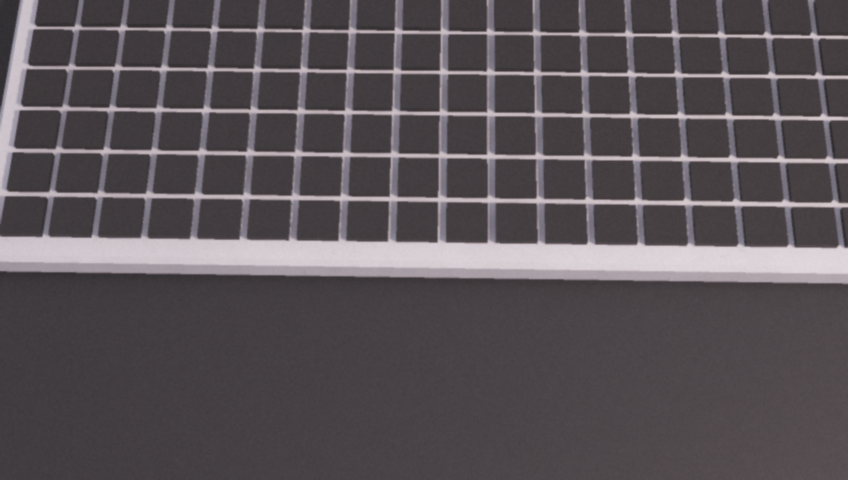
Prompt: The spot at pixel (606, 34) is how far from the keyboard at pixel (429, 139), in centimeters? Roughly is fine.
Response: Approx. 9 cm.

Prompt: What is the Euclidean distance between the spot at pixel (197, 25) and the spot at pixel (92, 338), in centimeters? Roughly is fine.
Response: Approx. 14 cm.

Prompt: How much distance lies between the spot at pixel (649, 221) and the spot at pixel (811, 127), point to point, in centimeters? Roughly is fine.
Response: Approx. 8 cm.

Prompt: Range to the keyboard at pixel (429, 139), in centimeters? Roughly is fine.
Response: Approx. 48 cm.

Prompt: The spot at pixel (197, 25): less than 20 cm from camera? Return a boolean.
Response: False

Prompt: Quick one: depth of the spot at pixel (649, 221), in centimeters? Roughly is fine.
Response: Approx. 46 cm.

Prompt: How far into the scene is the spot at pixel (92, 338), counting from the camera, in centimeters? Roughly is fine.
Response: Approx. 46 cm.

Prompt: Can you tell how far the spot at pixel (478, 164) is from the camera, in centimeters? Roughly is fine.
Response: Approx. 47 cm.

